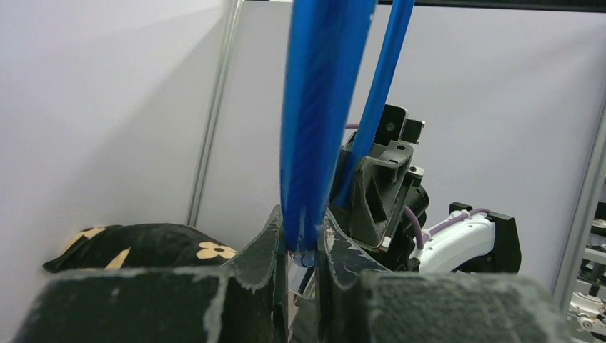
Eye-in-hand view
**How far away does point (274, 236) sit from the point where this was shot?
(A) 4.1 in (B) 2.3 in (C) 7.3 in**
A

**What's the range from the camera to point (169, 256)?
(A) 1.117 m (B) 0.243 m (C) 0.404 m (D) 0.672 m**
D

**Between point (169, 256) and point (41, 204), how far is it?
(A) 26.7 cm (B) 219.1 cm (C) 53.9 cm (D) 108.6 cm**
A

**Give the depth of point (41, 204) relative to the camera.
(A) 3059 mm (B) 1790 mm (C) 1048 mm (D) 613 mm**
D

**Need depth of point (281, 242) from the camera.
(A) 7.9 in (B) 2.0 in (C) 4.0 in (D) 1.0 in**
C

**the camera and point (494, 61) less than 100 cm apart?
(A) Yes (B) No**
A

